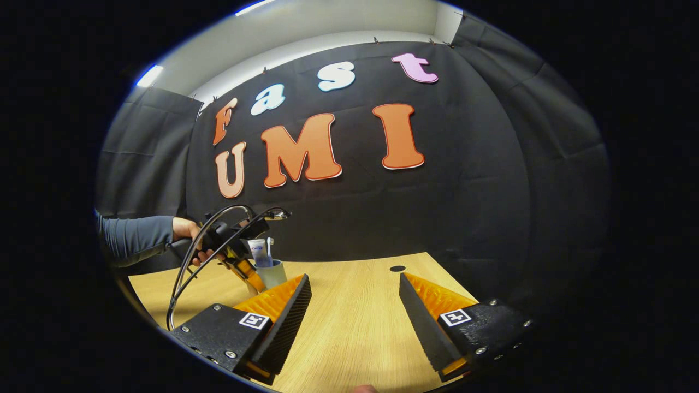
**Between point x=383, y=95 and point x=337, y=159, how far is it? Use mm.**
363 mm

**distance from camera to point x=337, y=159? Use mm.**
635 mm

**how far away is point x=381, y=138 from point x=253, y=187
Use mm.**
624 mm

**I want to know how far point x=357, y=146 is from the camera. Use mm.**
615 mm

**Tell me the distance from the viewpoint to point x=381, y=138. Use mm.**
594 mm

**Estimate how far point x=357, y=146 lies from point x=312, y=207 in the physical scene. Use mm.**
322 mm

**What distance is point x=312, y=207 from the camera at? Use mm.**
682 mm

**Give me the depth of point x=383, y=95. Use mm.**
576 mm

